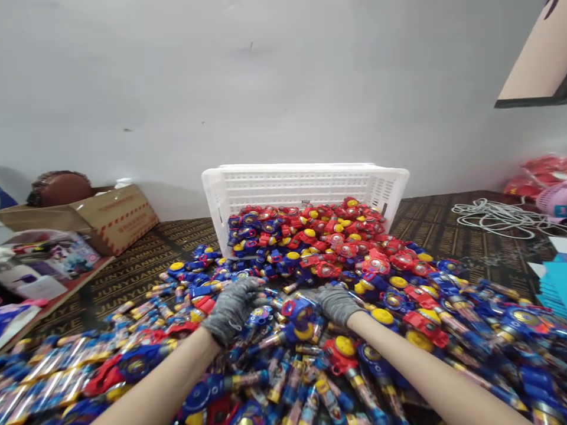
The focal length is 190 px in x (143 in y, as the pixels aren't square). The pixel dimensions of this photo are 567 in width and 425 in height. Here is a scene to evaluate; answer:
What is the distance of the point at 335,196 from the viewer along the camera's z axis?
774 millimetres

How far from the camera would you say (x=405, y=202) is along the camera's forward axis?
49.88 inches

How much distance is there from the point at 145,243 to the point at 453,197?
196.5 cm

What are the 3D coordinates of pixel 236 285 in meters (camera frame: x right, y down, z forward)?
(-0.081, 0.169, 0.320)

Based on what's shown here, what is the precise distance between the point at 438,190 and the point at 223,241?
5.185 feet

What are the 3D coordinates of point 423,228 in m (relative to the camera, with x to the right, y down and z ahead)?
(0.677, 0.104, 0.896)

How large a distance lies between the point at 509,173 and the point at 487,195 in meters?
0.23

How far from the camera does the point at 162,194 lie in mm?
1125

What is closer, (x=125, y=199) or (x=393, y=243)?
(x=393, y=243)

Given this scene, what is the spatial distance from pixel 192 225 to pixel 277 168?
2.519 feet

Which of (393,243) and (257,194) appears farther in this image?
(257,194)

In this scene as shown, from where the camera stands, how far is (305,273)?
0.59m

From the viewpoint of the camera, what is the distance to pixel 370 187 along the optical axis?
0.73 meters

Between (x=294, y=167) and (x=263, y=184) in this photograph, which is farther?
(x=263, y=184)

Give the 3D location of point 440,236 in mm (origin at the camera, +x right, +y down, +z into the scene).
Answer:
(699, 139, 822)

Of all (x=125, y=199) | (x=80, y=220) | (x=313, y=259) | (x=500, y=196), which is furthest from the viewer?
(x=500, y=196)

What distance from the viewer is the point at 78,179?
81.4cm

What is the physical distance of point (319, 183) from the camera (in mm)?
738

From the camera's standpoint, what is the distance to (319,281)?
23.16 inches

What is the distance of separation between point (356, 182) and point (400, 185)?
19.2 centimetres

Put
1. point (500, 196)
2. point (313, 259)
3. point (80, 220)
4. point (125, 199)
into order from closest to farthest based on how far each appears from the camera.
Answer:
point (313, 259)
point (80, 220)
point (125, 199)
point (500, 196)

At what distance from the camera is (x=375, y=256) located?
20.66 inches

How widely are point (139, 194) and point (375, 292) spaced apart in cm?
121.9
